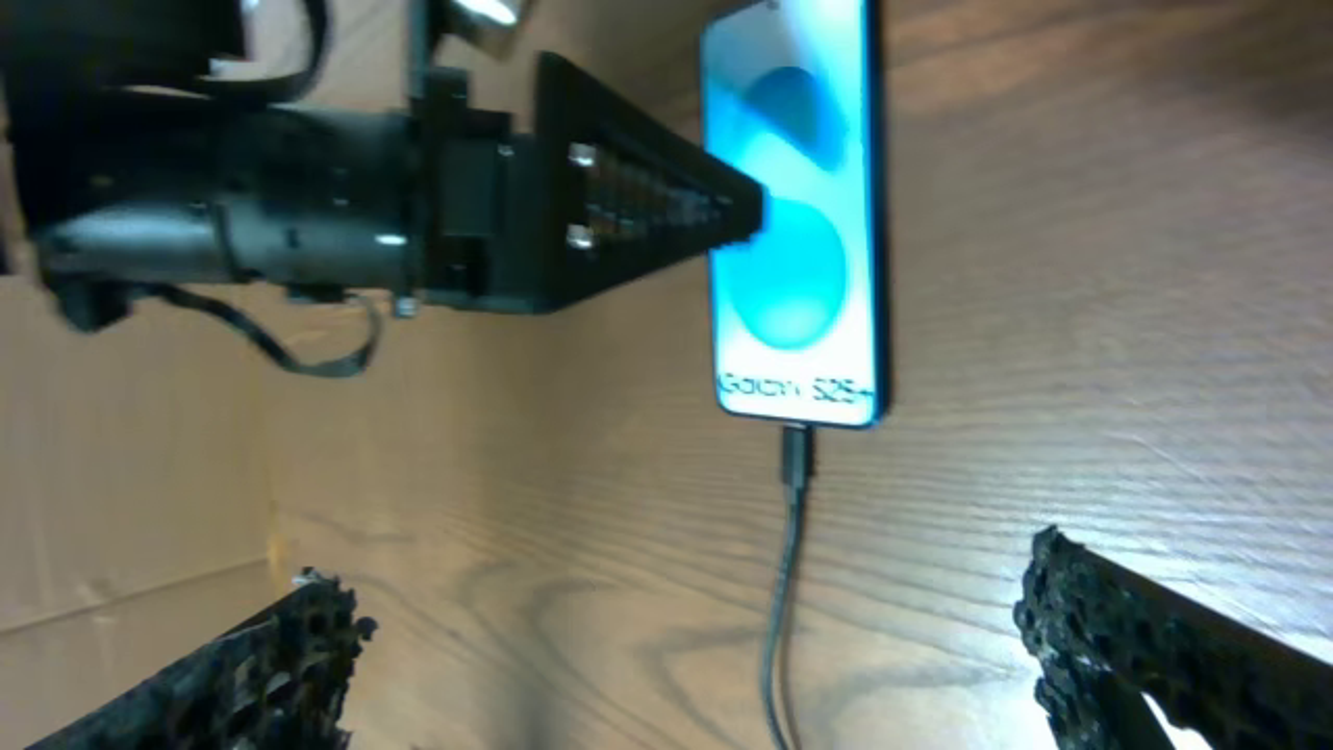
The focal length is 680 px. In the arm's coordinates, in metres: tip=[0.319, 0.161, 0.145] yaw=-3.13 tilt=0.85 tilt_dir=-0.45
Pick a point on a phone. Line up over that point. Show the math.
Phone: pixel (794, 51)
Spot straight below the gripper: (1030, 458)
Error right in the picture: about -0.077 m
Error up in the picture: about 0.134 m
Picture right, in the arm's axes = (cos(yaw), sin(yaw)) = (cos(-3.13), sin(-3.13)) = (-1.000, -0.012)
Picture up, in the arm's axes = (-sin(yaw), cos(yaw)) = (0.012, -1.000)
Move = error right * picture right + error up * picture up = -0.077 * (-1.000, -0.012) + 0.134 * (0.012, -1.000) = (0.079, -0.133) m
New position = tip + move = (0.319, 0.161) + (0.079, -0.133) = (0.398, 0.028) m
Distance to move = sqrt(0.079^2 + (-0.133)^2) = 0.155 m
Lined up to begin with (within 0.02 m)? 0.155 >= 0.02, so no
